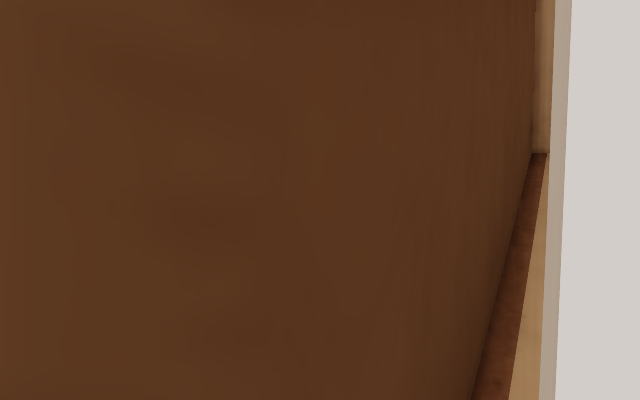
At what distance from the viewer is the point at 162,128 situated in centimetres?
35.5

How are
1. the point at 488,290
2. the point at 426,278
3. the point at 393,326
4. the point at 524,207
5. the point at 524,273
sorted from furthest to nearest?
the point at 524,207, the point at 524,273, the point at 488,290, the point at 426,278, the point at 393,326

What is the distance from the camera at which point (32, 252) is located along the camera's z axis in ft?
0.890

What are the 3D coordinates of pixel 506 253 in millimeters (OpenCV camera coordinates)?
(806, 231, 2606)

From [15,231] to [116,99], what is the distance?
9.0cm

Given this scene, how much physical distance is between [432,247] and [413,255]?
151 millimetres

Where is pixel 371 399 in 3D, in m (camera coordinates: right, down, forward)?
(0.067, 0.258, 0.780)

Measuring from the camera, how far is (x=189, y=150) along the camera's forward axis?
0.381 m

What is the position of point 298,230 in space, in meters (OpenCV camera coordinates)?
(-0.019, 0.027, 0.543)

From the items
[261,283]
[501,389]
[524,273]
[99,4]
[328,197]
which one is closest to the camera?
[99,4]

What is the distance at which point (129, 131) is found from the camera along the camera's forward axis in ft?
1.077

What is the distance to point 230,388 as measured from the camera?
441 mm

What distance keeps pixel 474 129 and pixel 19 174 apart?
140.6 centimetres

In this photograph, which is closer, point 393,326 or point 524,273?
point 393,326

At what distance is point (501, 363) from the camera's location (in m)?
1.840

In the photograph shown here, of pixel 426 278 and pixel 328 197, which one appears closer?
pixel 328 197

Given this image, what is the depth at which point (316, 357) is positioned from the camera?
1.956ft

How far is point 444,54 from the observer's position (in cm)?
114.3

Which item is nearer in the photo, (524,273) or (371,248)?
(371,248)

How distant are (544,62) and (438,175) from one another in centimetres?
328.0

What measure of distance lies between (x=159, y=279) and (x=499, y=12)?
1887 mm

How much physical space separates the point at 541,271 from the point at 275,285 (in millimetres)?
2142

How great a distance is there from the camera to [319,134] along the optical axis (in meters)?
0.581
